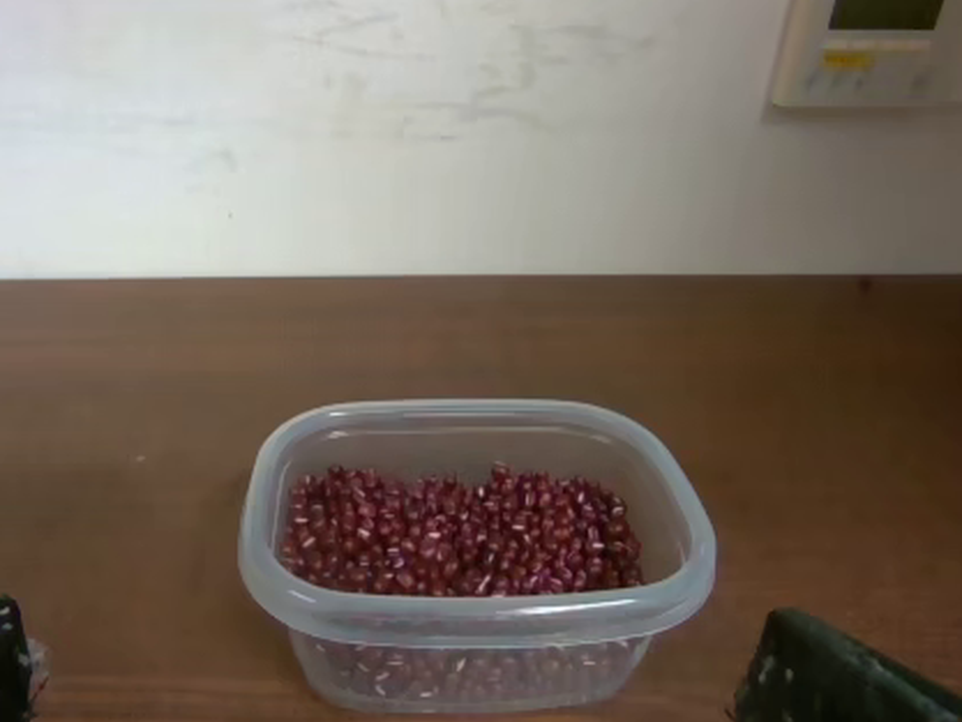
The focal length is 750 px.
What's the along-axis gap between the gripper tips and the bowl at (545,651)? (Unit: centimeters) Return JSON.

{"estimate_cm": 11.1}

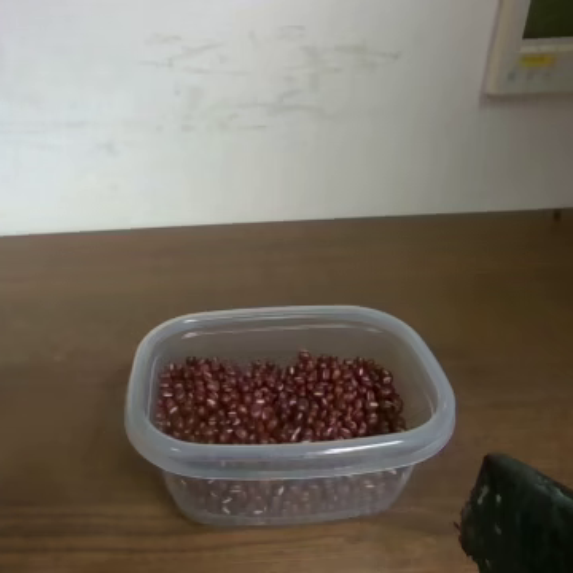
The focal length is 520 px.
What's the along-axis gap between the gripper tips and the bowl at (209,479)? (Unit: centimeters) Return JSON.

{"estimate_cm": 11.1}

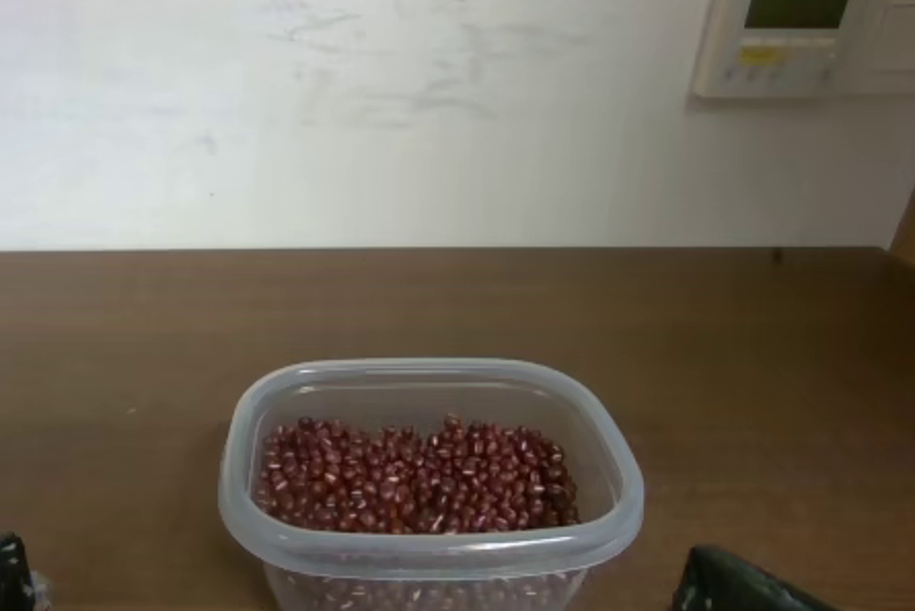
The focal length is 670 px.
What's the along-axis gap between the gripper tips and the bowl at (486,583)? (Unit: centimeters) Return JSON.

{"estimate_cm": 11.1}

